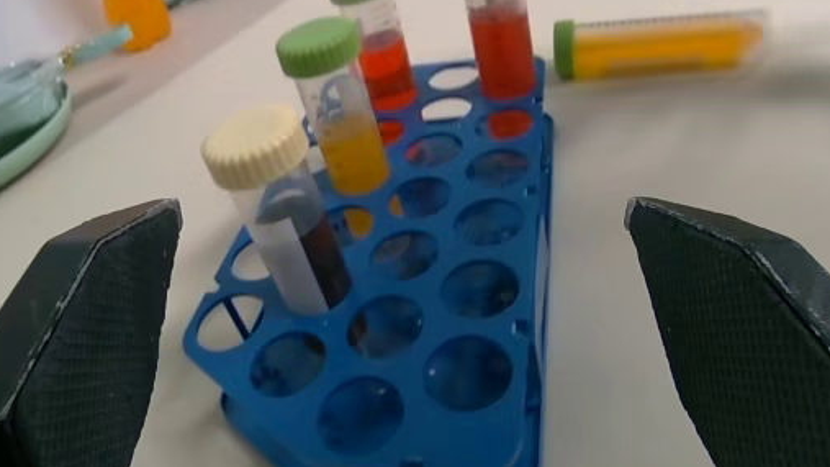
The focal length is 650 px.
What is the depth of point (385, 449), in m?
0.18
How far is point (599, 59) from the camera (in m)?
0.39
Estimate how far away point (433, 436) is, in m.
0.18
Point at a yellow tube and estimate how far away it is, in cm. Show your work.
Location: (660, 43)
Edges: (657, 18), (660, 72)
Size in the image = √((660 - 657)² + (72 - 18)²) = 54 px
Real size ≈ 3.3 cm
Distance from the camera = focal length · real size / size in the image = 650 · 3.3 / 54 = 39.7 cm
